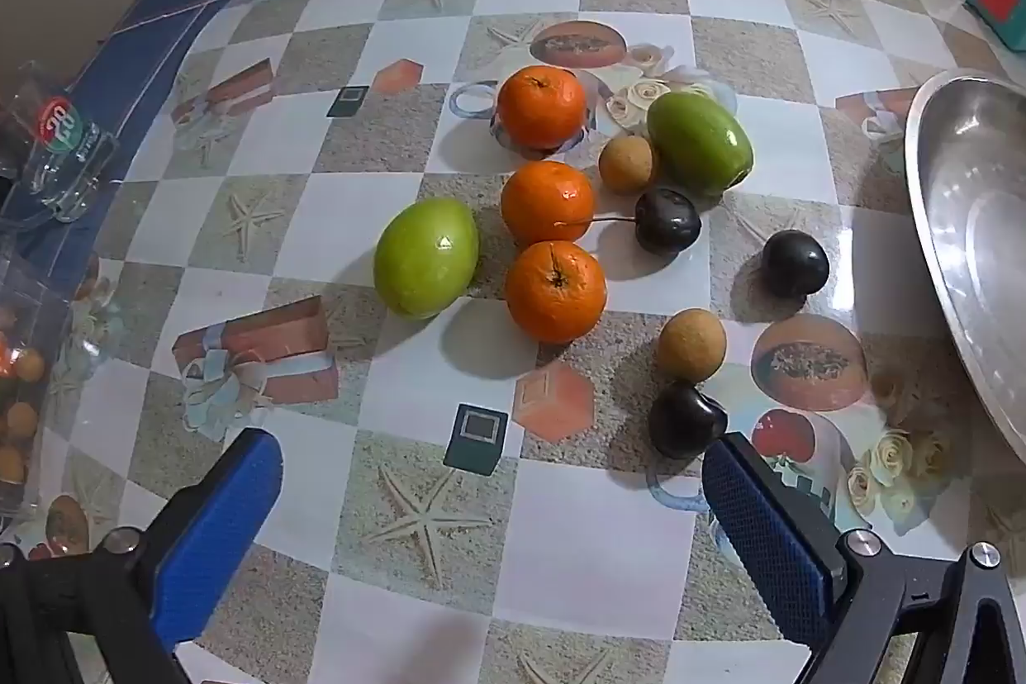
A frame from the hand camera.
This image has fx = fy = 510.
[request] Suppose a robot labels objects in order along a horizontal pass, and the green fruit at (426, 255) gets an earlier label than the tan round fruit at (692, 341). Did it start at the left or right?
[reply] Left
[request] Would shifting the green fruit at (426, 255) a little to the left in the picture bring it closer to the tan round fruit at (692, 341) there?
[reply] No
